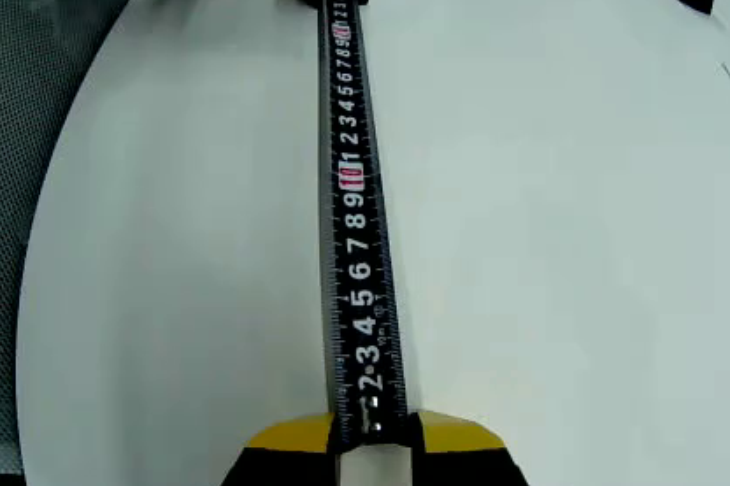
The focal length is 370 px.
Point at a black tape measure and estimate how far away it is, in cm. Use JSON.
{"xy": [362, 321], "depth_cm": 12.6}
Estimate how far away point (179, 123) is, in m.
0.176
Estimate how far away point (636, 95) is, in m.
0.184
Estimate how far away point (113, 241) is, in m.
0.153
